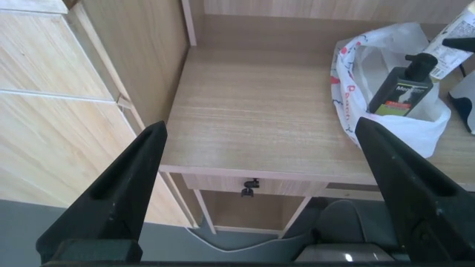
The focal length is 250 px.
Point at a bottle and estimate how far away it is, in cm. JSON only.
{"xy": [406, 86], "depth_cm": 40.0}
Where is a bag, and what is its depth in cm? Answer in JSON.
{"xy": [369, 54], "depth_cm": 56.1}
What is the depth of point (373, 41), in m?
0.534
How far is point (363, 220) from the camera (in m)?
1.048
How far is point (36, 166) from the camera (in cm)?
61.0
